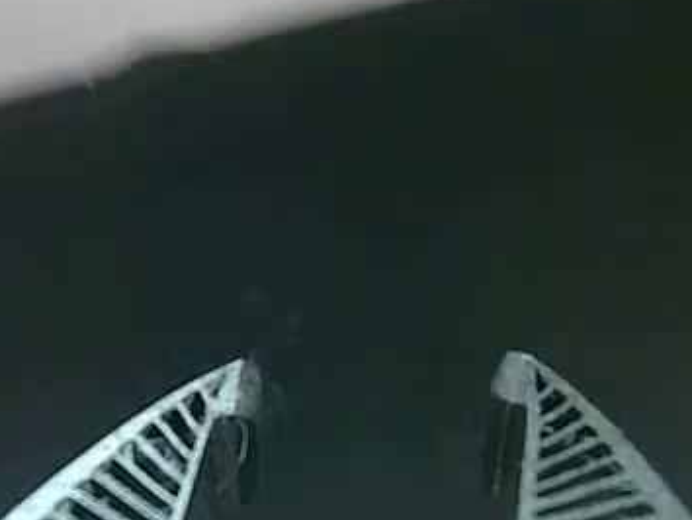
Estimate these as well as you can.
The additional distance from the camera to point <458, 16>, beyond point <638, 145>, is 7.9 cm.
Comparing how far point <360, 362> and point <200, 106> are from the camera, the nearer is point <360, 362>.
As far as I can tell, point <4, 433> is 44.9 cm from the camera.
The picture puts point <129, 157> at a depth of 53.0 cm.
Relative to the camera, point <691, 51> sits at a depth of 41.0 cm.
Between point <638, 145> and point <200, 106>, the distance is 25.7 cm.
